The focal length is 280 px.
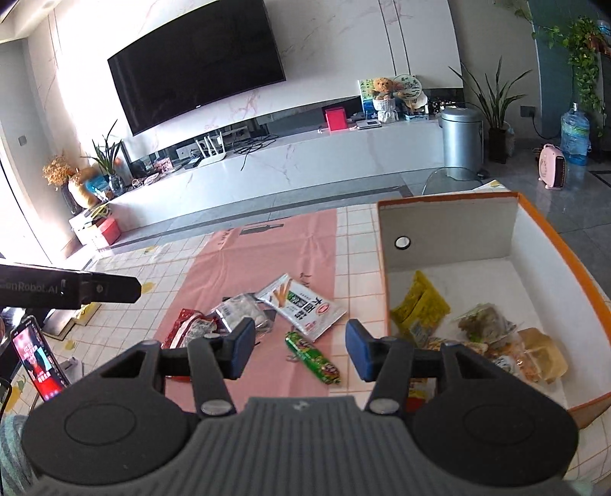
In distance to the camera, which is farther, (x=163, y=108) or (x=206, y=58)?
(x=163, y=108)

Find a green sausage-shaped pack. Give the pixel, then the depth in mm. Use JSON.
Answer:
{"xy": [313, 357], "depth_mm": 300}

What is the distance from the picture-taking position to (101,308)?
0.518 meters

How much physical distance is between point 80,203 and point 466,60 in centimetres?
317.2

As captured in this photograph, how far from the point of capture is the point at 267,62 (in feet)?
4.663

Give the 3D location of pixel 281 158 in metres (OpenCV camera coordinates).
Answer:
(-0.124, -0.596, 1.660)

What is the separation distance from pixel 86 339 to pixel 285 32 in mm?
1837

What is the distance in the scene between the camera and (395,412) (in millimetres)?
54

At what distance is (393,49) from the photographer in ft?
4.543

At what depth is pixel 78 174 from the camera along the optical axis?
1.779m

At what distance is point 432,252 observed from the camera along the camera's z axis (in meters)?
0.378

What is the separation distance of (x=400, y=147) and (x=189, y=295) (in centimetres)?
153.1

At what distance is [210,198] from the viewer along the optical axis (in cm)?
183.8

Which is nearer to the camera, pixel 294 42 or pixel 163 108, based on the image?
pixel 294 42

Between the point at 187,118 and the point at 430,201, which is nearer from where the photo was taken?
the point at 430,201

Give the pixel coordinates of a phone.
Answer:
(38, 359)

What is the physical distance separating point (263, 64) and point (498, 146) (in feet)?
5.279

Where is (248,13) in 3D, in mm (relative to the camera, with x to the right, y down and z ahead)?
(-318, -1439, 1212)

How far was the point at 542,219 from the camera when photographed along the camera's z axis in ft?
0.825
